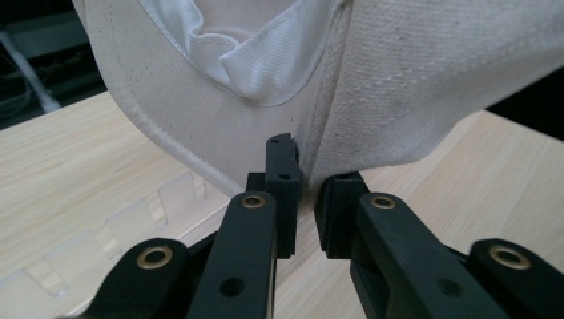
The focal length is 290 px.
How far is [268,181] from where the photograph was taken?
8.1 cm

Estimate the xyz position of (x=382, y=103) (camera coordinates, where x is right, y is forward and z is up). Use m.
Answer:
(0.024, 0.070, 0.014)

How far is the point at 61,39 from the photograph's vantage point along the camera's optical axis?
1.333m

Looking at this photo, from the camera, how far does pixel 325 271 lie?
9.59 inches

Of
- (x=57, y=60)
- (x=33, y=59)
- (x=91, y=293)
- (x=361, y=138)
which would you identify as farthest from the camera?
(x=57, y=60)

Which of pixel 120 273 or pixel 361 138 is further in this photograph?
pixel 361 138

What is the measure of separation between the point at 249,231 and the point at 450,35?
0.196 ft

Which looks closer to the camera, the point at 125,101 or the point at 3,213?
the point at 125,101

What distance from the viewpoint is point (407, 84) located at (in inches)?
2.64

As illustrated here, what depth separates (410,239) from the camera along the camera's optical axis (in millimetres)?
62

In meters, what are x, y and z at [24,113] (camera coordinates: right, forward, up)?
(-1.224, 1.362, 0.220)

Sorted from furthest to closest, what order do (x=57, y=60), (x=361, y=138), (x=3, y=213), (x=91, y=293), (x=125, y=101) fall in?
1. (x=57, y=60)
2. (x=3, y=213)
3. (x=91, y=293)
4. (x=125, y=101)
5. (x=361, y=138)

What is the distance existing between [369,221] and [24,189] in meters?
0.368

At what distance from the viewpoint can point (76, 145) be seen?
346 millimetres

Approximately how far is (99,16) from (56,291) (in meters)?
0.188

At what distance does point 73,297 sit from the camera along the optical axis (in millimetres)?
215

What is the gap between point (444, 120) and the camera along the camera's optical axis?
0.079 metres

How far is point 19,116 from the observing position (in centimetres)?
133.9

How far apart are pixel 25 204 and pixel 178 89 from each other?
24.7 centimetres

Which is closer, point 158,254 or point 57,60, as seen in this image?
point 158,254

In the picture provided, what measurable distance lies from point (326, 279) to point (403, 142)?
0.189m

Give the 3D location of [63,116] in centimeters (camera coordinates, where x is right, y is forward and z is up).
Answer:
(-29.4, 38.5, 5.9)

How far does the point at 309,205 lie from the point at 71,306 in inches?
8.99
